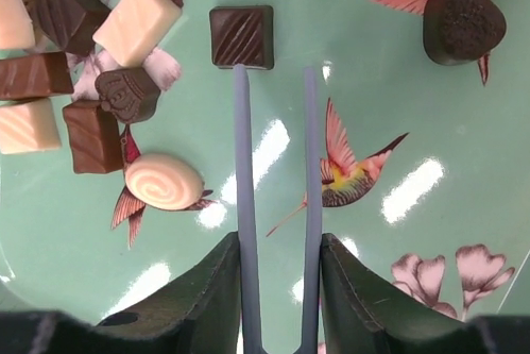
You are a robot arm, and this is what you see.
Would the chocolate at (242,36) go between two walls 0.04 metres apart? yes
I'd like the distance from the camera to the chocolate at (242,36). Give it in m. 0.176 metres
